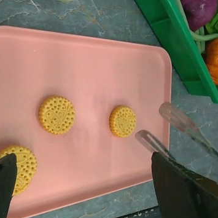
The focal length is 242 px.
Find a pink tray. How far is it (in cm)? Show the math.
Pixel: (89, 60)
Endpoints: (71, 34), (82, 201)
Span in the image = sqrt((82 - 71)**2 + (201 - 34)**2) = 167 px
Actual span ~ 22.2 cm
Distance from the camera = focal length * actual span / span in the image = 242 * 22.2 / 167 = 32.2 cm
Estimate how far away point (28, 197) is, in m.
0.30
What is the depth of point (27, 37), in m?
0.27
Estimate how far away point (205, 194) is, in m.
0.08
